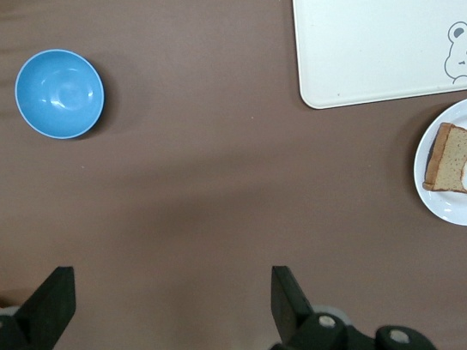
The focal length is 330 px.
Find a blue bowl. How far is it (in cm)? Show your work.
Position in the image: (59, 93)
Endpoints: (15, 94), (103, 94)
Size in pixels = 103 - 15 = 88 px
Actual size: about 12.9 cm
Depth = focal length * actual size / size in pixels = 330 * 12.9 / 88 = 48.4 cm
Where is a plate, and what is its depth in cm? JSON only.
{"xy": [448, 204], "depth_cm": 57.1}
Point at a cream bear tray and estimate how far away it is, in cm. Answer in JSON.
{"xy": [379, 3], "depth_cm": 52.9}
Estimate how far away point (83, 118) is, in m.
0.540
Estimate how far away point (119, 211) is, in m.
0.585
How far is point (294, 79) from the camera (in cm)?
55.0
